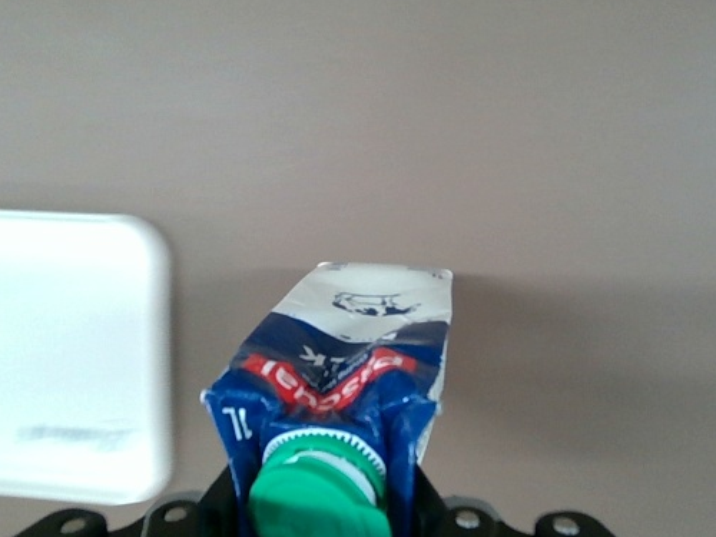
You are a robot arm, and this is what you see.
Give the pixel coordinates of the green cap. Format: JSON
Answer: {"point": [322, 507]}
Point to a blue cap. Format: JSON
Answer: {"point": null}
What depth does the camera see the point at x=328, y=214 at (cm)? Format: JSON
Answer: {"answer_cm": 38.3}
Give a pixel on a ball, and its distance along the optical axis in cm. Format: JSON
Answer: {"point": null, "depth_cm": null}
